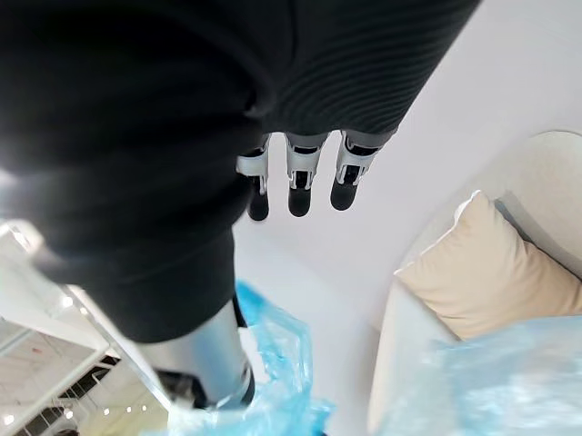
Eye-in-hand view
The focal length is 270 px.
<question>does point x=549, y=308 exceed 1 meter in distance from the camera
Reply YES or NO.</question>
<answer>NO</answer>
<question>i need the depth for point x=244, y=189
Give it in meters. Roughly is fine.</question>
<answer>Its depth is about 0.07 meters.</answer>
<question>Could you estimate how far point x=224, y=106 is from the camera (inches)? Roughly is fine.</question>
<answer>That's 2 inches.</answer>
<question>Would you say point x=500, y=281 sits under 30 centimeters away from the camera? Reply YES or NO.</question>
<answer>NO</answer>
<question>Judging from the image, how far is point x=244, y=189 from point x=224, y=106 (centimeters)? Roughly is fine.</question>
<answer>Somewhere around 2 centimeters.</answer>
